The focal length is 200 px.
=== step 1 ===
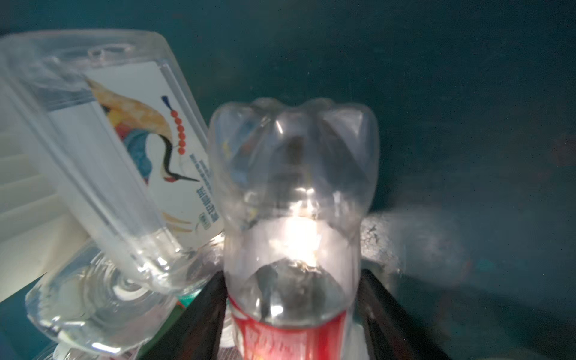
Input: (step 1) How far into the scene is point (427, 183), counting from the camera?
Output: about 9.8 cm
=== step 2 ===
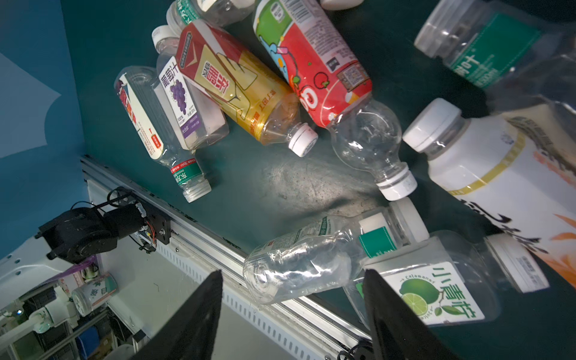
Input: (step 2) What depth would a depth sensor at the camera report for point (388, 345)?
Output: about 7.8 cm
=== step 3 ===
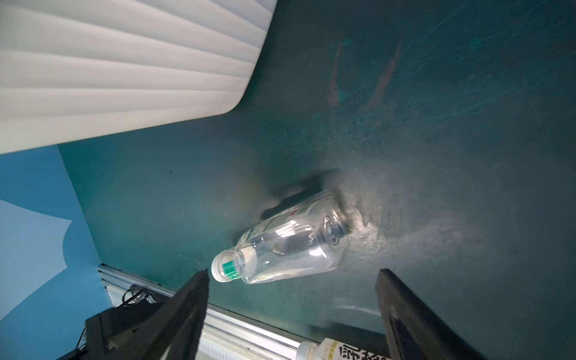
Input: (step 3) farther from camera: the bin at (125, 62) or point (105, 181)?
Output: point (105, 181)
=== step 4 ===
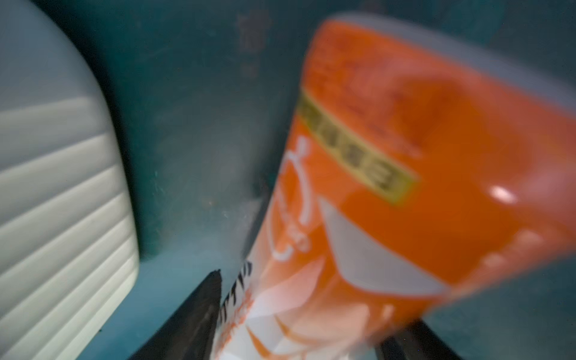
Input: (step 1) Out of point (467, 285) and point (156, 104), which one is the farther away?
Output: point (467, 285)
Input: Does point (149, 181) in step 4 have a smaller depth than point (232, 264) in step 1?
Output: no
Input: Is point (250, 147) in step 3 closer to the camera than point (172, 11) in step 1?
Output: no
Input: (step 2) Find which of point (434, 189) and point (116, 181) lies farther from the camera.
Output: point (116, 181)
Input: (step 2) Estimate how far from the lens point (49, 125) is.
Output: about 53.1 cm
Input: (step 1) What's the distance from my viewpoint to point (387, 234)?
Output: about 11.1 cm
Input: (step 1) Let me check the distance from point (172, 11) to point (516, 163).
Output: about 17.8 cm
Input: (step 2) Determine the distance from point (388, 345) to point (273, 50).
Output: about 20.5 cm
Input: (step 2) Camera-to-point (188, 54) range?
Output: about 22.0 cm
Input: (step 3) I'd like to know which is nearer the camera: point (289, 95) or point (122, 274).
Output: point (289, 95)
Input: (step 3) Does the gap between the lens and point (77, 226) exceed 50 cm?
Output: yes
